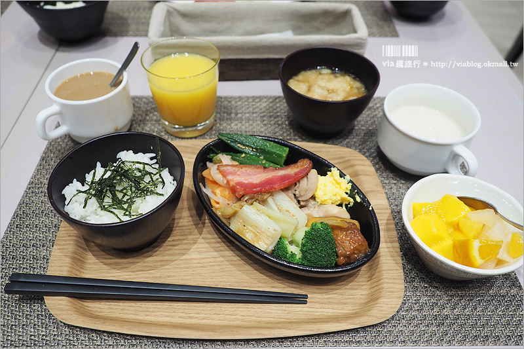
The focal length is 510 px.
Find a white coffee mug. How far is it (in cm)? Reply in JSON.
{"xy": [428, 129], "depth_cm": 47.7}
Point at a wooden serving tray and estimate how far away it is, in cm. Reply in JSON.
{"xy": [230, 270], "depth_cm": 40.3}
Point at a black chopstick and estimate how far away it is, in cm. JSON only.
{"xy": [140, 291], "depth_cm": 38.0}
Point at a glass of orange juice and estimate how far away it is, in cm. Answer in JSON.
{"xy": [183, 83], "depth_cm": 47.6}
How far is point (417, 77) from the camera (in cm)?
61.4
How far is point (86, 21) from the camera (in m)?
0.605
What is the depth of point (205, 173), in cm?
43.0
